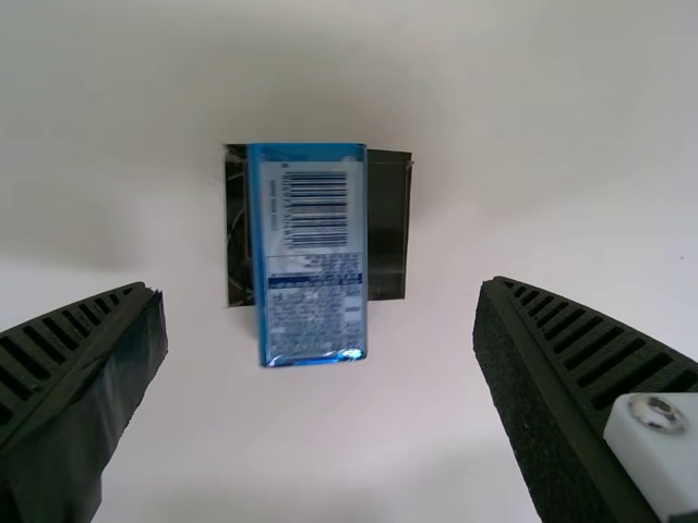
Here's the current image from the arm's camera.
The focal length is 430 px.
Can you tell if the spot at [568, 376] is closer to the camera than the spot at [100, 165]?
Yes.

Can you tell how far the spot at [504, 267] is from the camera, in cm? Tell me briefly.
Approximately 18.1 cm.

Locate the dark square and estimate the distance from the camera (cm).
[389, 229], 16.8 cm

Give a pixel on the blue box, and its distance along the optical axis in cm.
[313, 267], 14.3 cm

